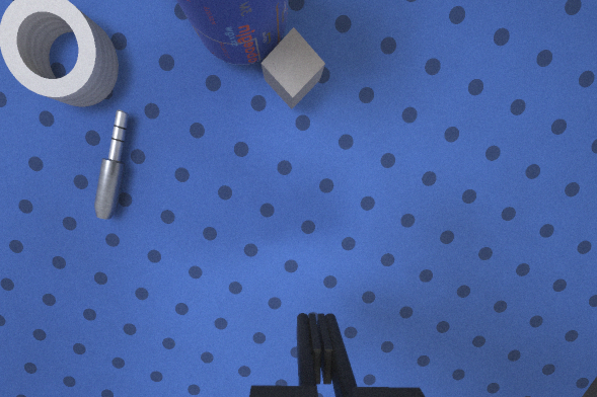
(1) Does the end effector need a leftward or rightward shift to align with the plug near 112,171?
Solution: left
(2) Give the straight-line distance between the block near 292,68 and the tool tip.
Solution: around 4.9 inches
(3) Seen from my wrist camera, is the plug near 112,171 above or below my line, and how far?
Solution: up: 2.2 inches
